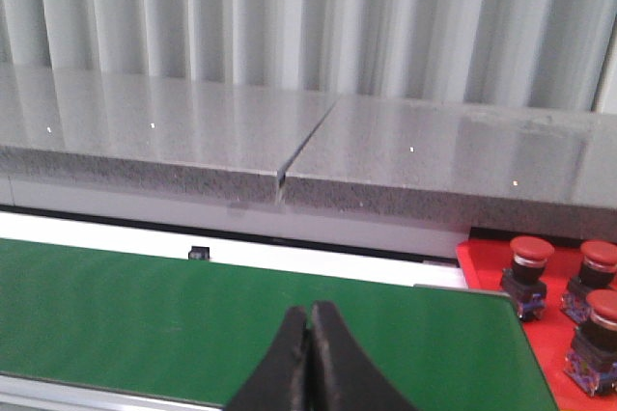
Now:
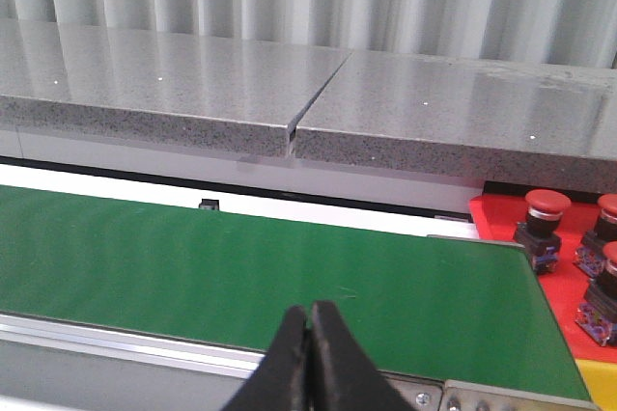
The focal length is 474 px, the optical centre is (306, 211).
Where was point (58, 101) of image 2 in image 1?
[51, 150]
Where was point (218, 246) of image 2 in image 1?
[208, 298]
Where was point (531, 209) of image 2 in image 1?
[516, 257]
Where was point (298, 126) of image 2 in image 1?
[288, 173]
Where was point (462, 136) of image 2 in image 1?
[448, 183]
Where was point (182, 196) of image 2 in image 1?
[172, 243]
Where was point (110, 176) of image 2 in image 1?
[101, 222]
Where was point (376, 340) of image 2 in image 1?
hidden
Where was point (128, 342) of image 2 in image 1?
[115, 402]
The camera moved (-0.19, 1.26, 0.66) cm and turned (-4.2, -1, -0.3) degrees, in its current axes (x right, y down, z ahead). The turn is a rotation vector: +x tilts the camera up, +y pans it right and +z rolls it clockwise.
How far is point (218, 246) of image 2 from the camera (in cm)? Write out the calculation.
Match in image 1: (208, 298)
Lens distortion: small
Corrected for the turn = (208, 298) rotated by (4.2, 1, 0.3) degrees = (217, 262)
Shift in y = 262 - 246 = 16 px
Pixels from centre = 262 - 211 = 51 px
Depth = (focal length * move down - pixels from centre * move ahead) / shift = (474 * 1.26 - 51 * 0.66) / 16 = (597.24 - 33.66) / 16 = 563.58 / 16 = 35.2 cm
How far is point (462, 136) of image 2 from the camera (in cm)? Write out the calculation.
Match in image 1: (448, 183)
Lens distortion: small
Corrected for the turn = (448, 183) rotated by (4.2, 1, 0.3) degrees = (458, 148)
Shift in y = 148 - 136 = 12 px
Pixels from centre = 148 - 211 = -63 px
Depth = (focal length * move down - pixels from centre * move ahead) / shift = (474 * 1.26 - (-63) * 0.66) / 12 = (597.24 - (-41.58)) / 12 = 638.82 / 12 = 53.2 cm
